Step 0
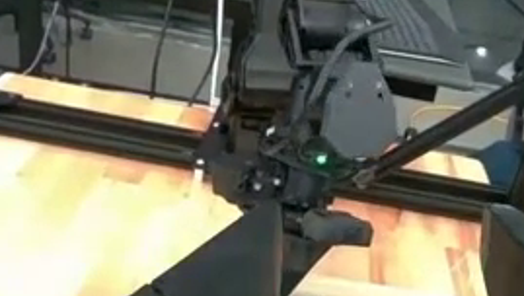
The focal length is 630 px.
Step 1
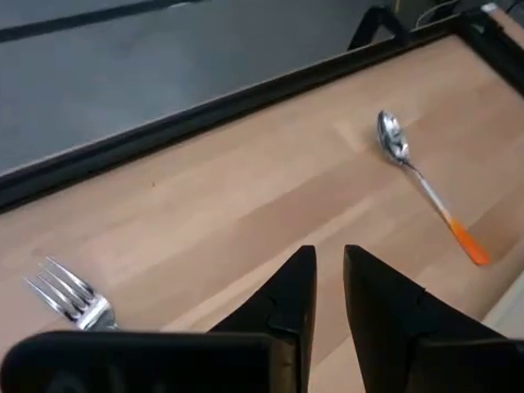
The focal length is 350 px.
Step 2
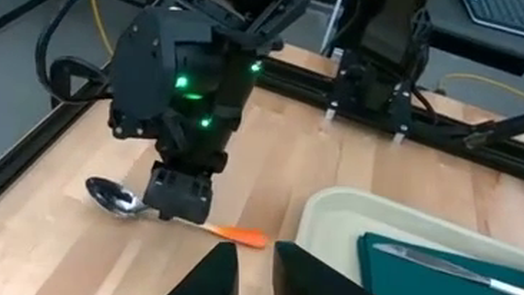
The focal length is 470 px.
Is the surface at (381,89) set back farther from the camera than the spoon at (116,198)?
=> Yes.
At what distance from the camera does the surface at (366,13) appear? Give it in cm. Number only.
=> 95.3
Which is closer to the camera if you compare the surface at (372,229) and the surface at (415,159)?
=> surface at (372,229)
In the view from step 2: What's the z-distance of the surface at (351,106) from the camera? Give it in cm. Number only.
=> 73.5
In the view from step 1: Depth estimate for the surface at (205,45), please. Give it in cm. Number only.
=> 171.4
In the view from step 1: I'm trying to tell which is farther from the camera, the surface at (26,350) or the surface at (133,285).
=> surface at (133,285)
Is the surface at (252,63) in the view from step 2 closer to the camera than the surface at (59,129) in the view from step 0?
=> Yes.
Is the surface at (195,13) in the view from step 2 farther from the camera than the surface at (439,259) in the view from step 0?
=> No.
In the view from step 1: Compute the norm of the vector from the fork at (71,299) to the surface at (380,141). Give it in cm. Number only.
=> 34.3
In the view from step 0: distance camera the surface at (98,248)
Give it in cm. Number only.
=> 67.2
